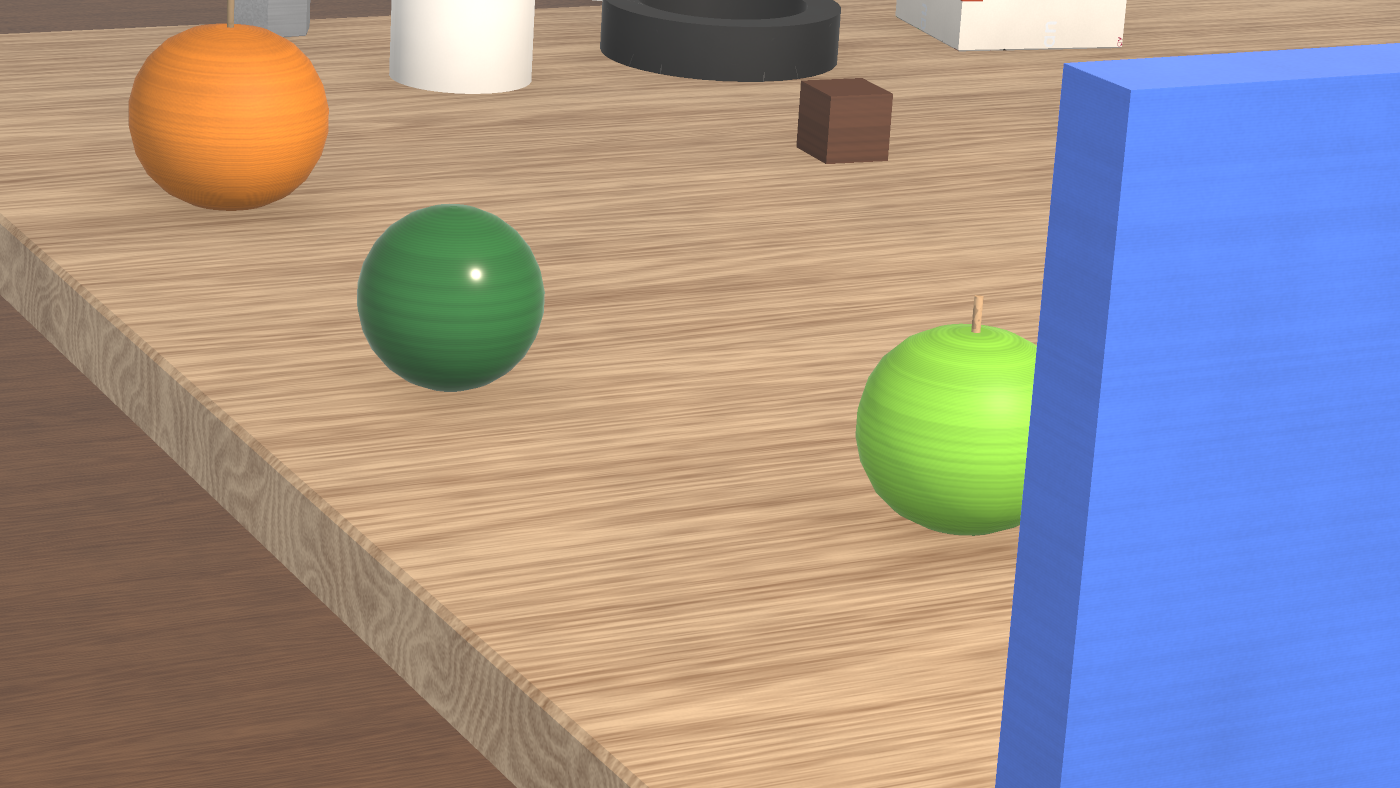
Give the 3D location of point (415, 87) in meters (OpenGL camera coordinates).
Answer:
(-0.118, 0.127, -1.410)

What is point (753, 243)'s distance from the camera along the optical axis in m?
1.21

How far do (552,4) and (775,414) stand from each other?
12.237 feet

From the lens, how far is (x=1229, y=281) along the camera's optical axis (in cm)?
58.0

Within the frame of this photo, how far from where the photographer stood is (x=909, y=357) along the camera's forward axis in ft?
3.03

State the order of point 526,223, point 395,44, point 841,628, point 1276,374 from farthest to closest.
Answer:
point 395,44 > point 526,223 > point 841,628 > point 1276,374

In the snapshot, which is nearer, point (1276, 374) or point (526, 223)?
point (1276, 374)

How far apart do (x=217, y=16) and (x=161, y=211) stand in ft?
11.04

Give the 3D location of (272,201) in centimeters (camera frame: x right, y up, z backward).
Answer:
(-15.2, 6.8, -120.5)

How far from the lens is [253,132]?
46.37 inches

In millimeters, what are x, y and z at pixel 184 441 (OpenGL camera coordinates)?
(-157, -14, -1033)

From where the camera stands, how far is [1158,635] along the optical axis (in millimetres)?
597

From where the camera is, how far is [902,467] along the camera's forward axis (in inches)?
36.13

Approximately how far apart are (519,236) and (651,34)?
450mm

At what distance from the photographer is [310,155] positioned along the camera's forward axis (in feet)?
3.93

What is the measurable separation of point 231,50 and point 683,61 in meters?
0.32

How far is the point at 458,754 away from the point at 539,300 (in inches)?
52.69

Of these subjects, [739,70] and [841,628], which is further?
[739,70]

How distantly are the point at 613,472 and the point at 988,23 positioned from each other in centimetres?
61.9

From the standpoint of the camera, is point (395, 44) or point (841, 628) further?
point (395, 44)

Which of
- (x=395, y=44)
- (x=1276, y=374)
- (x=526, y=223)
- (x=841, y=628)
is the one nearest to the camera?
(x=1276, y=374)

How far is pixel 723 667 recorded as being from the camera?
2.760 feet

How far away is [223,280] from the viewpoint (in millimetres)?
1131
